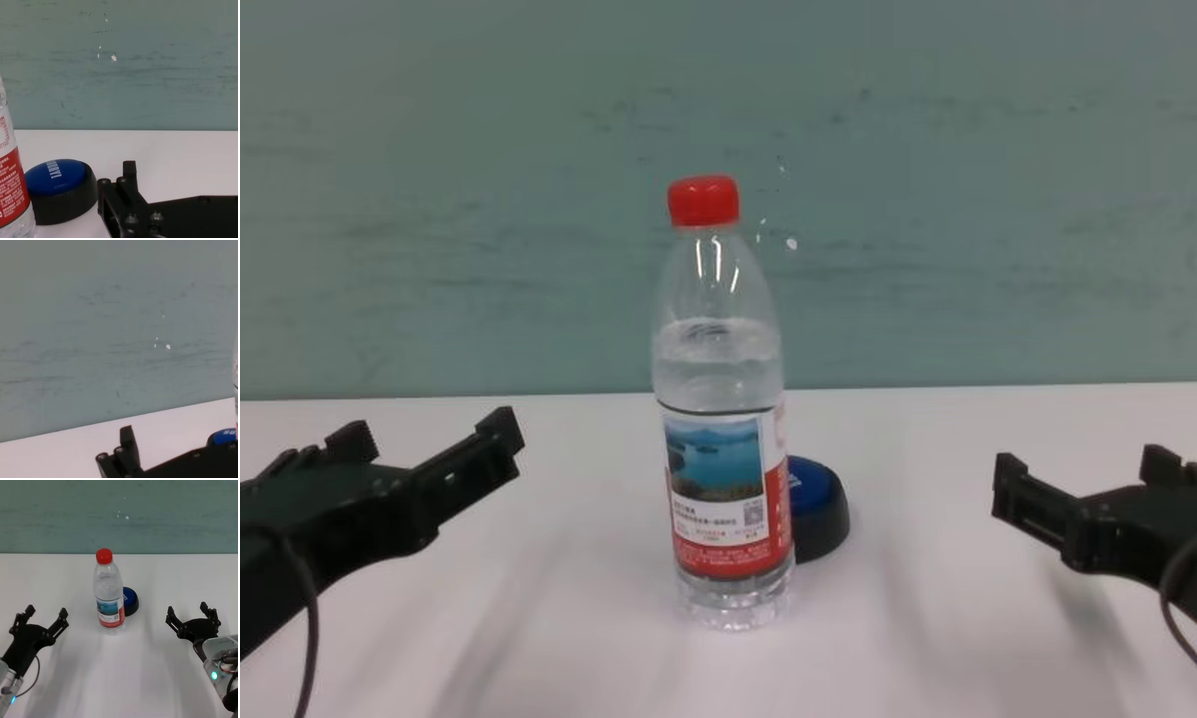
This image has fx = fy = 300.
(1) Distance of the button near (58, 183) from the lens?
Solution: 28.9 cm
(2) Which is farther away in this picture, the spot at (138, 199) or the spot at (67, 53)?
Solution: The spot at (67, 53)
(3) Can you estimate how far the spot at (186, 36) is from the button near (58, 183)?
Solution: 28.6 cm
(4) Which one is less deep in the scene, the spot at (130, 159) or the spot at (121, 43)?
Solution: The spot at (130, 159)
